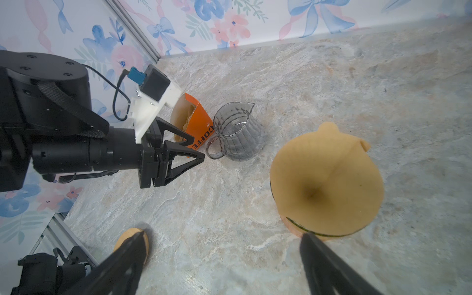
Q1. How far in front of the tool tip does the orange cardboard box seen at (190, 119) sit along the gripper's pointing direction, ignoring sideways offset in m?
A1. 0.294 metres.

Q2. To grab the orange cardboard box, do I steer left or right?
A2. Left.

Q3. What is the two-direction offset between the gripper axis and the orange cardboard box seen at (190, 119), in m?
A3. Left: 0.069 metres, then down: 0.026 metres.

